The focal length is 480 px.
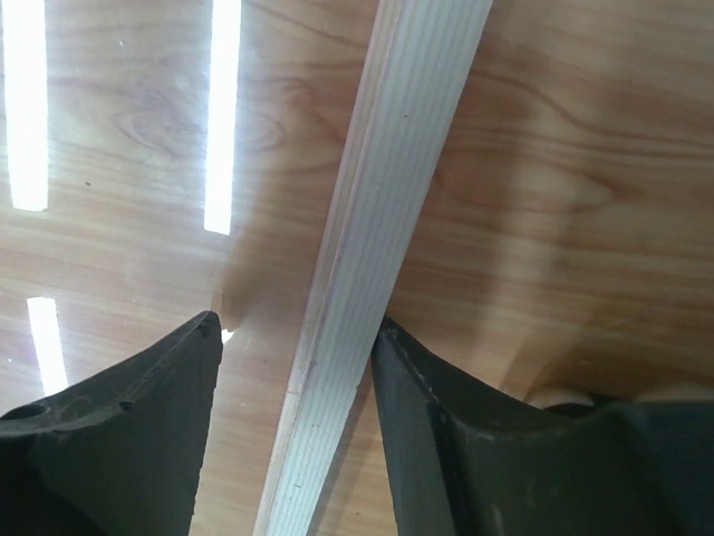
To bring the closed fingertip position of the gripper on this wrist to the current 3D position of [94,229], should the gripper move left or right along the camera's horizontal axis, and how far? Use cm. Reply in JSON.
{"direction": "left", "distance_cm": 6.1}

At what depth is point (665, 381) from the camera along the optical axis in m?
0.156

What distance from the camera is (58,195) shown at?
0.134 meters

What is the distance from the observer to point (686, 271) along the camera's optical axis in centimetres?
13.6

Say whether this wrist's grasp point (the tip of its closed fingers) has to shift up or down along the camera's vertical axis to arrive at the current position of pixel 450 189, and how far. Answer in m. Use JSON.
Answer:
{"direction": "up", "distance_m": 0.038}

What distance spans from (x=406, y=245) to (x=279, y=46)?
0.189ft

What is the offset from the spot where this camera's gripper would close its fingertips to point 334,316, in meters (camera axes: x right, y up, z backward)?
(0.012, 0.004, 0.014)

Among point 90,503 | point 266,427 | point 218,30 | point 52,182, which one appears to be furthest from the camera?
point 266,427

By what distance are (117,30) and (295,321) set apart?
0.094 meters

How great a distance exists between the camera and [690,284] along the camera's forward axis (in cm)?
13.8

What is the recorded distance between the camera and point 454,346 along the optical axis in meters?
0.154

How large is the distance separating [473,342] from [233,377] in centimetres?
8.3

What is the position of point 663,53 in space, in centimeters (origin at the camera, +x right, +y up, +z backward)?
(6.6, 4.7, -10.9)

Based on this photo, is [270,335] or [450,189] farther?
[270,335]

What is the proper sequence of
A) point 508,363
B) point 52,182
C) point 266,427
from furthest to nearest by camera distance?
point 266,427, point 508,363, point 52,182

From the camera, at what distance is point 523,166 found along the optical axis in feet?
0.404

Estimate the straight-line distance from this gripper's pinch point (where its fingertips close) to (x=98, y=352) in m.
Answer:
0.078

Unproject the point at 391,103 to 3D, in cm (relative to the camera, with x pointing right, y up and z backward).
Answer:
(0.7, 3.7, -10.8)

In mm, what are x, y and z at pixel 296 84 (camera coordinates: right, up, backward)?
(-15, 45, -115)

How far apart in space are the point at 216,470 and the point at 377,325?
0.360 ft

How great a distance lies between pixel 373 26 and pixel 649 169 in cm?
7.5

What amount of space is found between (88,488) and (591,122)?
12.4 centimetres

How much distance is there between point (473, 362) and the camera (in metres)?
0.156

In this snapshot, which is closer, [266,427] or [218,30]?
[218,30]

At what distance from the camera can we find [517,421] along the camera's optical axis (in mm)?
69

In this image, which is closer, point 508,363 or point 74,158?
point 74,158

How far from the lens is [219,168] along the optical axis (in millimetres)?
127
